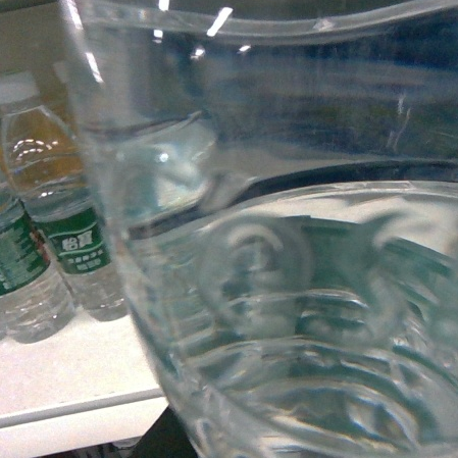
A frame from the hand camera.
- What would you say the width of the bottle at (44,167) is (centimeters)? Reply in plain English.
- My estimate is 5 cm.
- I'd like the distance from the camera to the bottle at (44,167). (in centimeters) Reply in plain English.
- The bottle at (44,167) sits about 31 cm away.
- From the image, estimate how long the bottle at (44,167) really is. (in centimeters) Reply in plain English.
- Around 22 cm long.
